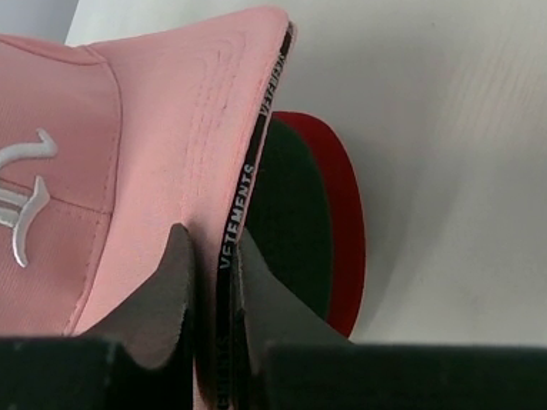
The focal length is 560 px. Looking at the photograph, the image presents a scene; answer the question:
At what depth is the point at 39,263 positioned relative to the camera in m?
0.169

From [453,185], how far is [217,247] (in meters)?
0.150

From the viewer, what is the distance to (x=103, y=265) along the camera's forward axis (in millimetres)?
174

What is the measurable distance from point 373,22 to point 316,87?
1.85 inches

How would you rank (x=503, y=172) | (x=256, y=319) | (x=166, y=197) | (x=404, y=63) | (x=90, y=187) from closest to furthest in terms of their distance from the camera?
(x=256, y=319) < (x=166, y=197) < (x=90, y=187) < (x=503, y=172) < (x=404, y=63)

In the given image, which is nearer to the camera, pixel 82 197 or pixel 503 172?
pixel 82 197

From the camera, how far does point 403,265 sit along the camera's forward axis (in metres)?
0.257

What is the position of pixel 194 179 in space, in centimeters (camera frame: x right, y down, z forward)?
(-2.0, -0.7, 14.2)

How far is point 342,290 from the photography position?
0.853 feet

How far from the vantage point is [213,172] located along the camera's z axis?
135 millimetres

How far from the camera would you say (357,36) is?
0.297m

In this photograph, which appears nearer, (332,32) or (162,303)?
(162,303)

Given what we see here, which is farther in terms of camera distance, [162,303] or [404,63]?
[404,63]

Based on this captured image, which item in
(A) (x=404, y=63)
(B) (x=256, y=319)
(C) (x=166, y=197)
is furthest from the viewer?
(A) (x=404, y=63)

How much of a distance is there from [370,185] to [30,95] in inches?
6.41

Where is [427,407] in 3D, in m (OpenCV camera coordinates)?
(0.009, 0.012, 0.034)

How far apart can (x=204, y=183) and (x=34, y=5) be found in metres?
0.643

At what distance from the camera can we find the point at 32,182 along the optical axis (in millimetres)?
172

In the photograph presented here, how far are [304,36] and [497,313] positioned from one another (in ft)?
0.611

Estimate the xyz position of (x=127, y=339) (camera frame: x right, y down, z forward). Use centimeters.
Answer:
(-2.0, 1.9, 7.7)

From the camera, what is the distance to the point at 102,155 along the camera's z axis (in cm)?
18.4

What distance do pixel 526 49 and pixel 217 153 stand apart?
157 millimetres

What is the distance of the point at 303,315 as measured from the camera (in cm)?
9.1
